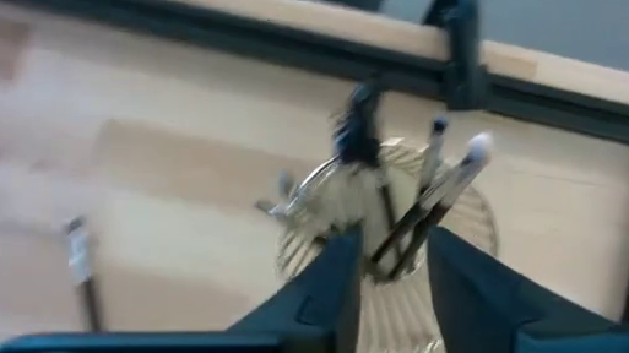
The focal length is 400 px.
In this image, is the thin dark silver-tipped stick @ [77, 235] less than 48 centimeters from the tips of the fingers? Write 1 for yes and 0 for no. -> 1
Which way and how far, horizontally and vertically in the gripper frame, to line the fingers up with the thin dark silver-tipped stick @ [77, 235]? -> 18.0 centimeters left, then 5.8 centimeters down
